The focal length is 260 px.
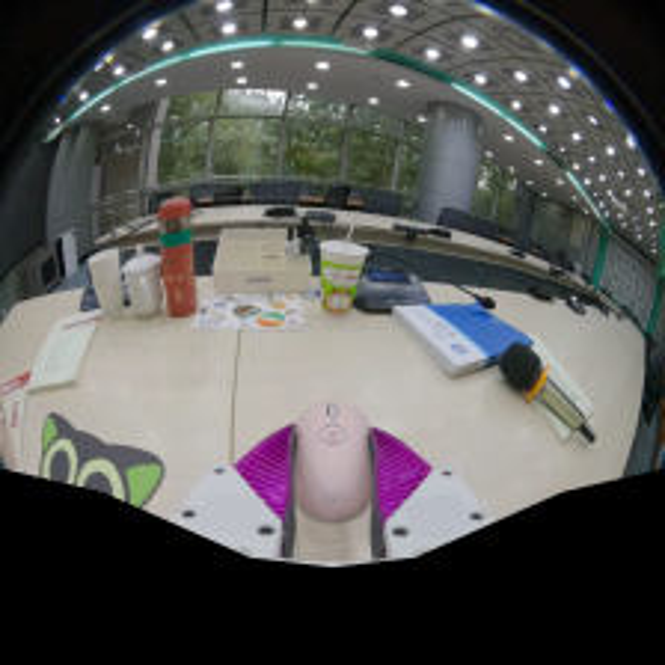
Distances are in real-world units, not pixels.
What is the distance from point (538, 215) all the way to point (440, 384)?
8614 mm

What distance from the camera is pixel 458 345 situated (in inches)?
16.78

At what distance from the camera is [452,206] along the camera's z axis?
11.197ft

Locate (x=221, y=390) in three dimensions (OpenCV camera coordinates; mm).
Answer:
(-146, 76, 311)

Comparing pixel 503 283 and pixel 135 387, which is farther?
pixel 503 283

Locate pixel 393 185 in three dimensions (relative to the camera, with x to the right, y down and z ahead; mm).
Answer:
(1310, -3170, 4892)

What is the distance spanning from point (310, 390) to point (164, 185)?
17.116 feet

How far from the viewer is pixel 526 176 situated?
15.088ft

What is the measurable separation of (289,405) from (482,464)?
25.7 cm

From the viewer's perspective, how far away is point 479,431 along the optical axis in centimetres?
29.4

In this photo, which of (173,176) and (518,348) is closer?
(518,348)

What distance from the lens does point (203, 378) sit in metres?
0.323

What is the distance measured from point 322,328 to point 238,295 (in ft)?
0.692

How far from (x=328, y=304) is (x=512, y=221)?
791.5cm

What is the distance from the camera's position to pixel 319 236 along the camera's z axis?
1.541m

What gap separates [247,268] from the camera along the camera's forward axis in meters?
0.550

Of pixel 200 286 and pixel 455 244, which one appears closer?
pixel 200 286

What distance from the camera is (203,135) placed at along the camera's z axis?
319.3cm

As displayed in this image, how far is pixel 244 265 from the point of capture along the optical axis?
21.79 inches

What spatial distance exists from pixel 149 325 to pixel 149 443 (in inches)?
10.81

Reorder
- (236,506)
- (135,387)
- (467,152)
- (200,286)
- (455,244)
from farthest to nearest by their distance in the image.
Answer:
(467,152), (455,244), (200,286), (135,387), (236,506)

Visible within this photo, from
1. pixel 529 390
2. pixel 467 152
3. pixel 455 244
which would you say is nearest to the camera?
pixel 529 390

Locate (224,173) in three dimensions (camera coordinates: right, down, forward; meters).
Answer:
(-2.007, -2.916, 3.823)
